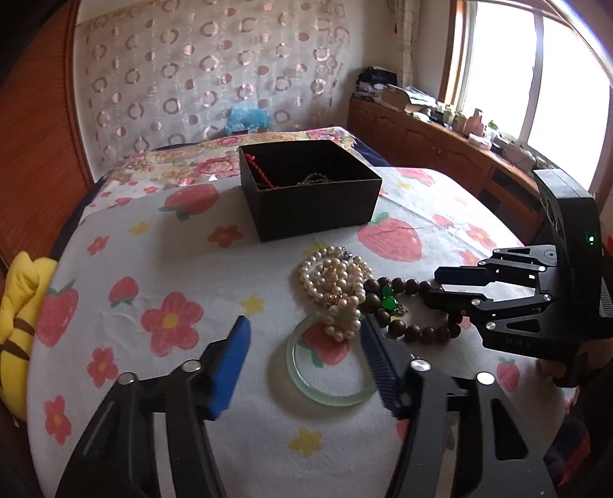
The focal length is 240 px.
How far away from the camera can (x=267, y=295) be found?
182 millimetres

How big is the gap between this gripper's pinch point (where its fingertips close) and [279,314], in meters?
0.046

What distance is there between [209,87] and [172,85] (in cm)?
31.7

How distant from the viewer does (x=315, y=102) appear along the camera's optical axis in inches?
69.79

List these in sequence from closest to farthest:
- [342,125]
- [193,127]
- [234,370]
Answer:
1. [234,370]
2. [193,127]
3. [342,125]

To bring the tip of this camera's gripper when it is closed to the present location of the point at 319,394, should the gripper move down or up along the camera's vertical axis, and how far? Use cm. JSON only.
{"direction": "down", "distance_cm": 4.9}

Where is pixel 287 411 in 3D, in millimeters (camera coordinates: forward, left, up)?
(121, 11, -92)

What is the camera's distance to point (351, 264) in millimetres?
202

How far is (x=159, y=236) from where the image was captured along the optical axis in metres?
0.221

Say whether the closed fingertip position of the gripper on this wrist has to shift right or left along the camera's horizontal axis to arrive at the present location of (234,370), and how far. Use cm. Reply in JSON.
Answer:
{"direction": "left", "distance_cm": 2.9}

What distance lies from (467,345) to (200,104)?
6.969ft

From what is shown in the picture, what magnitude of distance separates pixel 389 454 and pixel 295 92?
222.6 cm

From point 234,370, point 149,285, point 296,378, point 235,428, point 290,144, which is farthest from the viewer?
point 290,144

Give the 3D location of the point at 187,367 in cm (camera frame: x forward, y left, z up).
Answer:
(7.1, 4.3, -3.8)

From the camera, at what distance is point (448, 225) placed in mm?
279

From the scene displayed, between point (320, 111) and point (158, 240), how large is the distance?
2.142 m

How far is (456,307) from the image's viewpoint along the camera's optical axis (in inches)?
6.11

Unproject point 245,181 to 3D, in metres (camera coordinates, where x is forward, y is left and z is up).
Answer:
(0.252, 0.070, 0.089)

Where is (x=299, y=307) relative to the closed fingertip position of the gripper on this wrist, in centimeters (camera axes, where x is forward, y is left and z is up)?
(4.7, 0.5, -0.1)

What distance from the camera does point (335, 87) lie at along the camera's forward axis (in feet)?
5.666

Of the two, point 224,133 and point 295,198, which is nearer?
point 295,198

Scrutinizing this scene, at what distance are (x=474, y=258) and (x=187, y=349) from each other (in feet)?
1.024

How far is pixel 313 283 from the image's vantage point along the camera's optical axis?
190 millimetres

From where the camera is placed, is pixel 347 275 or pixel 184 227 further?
pixel 184 227

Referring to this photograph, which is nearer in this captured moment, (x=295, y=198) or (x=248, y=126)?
(x=295, y=198)

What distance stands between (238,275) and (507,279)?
0.790ft

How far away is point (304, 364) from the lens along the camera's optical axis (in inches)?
5.73
